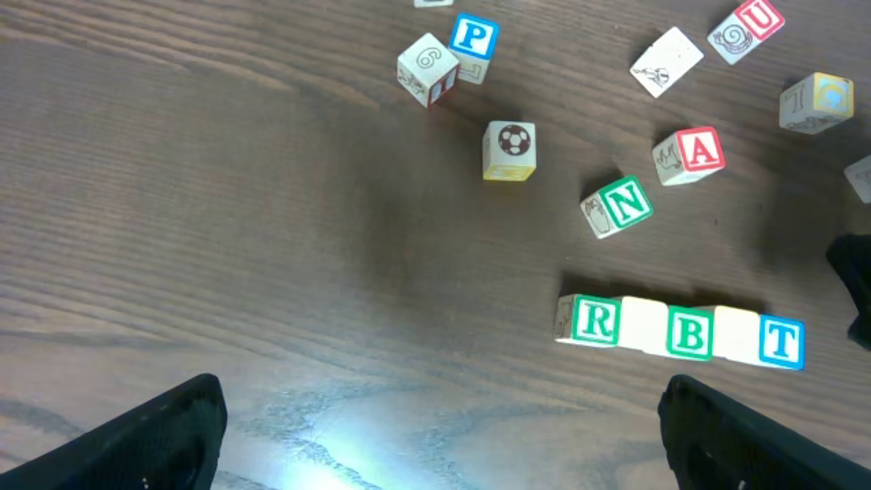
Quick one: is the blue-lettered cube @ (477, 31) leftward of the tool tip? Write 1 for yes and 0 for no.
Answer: 0
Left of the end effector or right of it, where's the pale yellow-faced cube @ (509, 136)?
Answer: Hmm, right.
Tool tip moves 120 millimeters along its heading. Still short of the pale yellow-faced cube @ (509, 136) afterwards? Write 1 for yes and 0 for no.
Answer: 1
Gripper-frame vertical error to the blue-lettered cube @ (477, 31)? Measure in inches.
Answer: Move the gripper 2.8 inches up.
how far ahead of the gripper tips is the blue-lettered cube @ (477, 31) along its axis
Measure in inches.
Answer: 10.2 inches along the approach axis.
